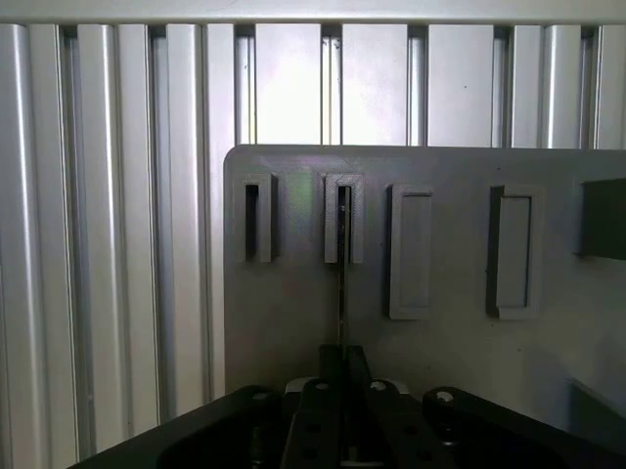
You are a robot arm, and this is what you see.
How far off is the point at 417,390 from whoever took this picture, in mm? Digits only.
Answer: 178
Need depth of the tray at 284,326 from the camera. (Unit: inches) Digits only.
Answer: 6.9
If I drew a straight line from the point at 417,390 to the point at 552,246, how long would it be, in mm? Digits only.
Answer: 90
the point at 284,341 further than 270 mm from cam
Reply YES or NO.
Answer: NO
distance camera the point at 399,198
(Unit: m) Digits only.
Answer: 0.162
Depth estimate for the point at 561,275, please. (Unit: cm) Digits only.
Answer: 17.5
